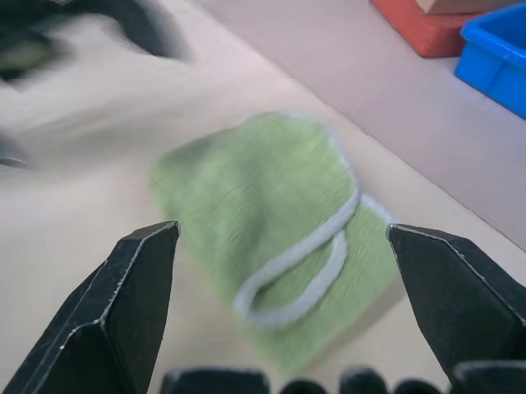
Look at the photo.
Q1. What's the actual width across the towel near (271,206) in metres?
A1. Around 0.195 m.

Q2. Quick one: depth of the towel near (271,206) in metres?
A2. Around 0.260 m.

